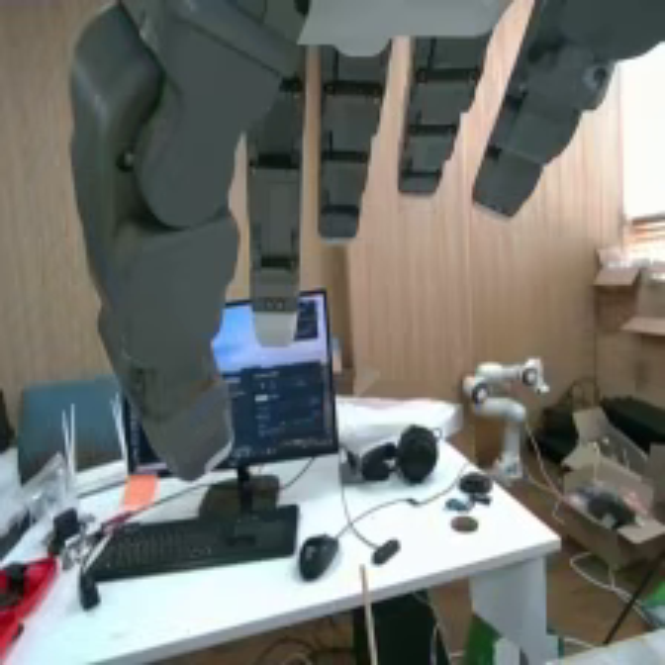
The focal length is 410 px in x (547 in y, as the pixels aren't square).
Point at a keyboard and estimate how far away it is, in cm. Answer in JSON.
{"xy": [135, 550], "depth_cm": 89.2}
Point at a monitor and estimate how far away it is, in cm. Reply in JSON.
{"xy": [283, 399], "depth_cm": 105.8}
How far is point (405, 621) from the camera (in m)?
1.026
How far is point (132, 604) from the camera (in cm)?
76.4
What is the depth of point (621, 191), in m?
3.074
